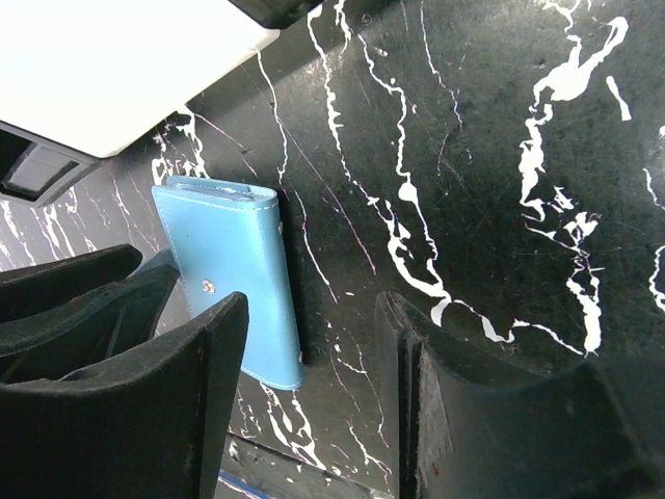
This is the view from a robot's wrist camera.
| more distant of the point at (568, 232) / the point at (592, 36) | the point at (568, 232) |
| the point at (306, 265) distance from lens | 19 centimeters |
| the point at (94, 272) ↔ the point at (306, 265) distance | 11 centimeters |
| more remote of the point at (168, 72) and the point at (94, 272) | the point at (94, 272) |
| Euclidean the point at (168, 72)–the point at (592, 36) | 12 centimeters |
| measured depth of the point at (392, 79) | 13 centimeters |
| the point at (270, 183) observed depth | 18 centimeters |
